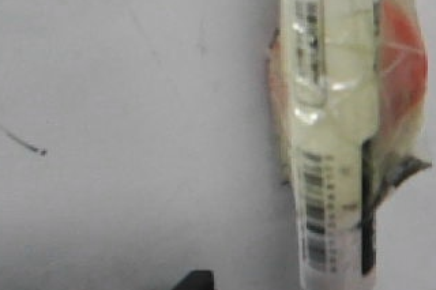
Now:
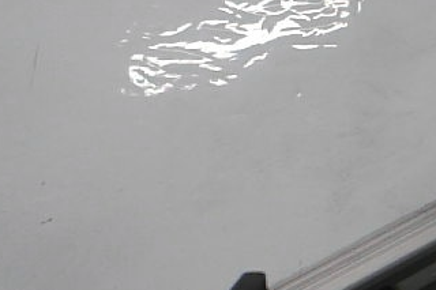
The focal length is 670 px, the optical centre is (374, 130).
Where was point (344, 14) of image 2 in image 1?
out of view
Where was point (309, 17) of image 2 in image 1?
out of view
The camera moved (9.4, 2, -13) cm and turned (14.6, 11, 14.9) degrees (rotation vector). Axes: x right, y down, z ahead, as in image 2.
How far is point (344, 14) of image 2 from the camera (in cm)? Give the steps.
Match in image 1: out of view, so can't triangulate
Depth by eye ≈ 30.5 cm
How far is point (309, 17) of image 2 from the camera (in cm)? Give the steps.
Match in image 1: out of view, so can't triangulate
Depth by eye ≈ 29.9 cm
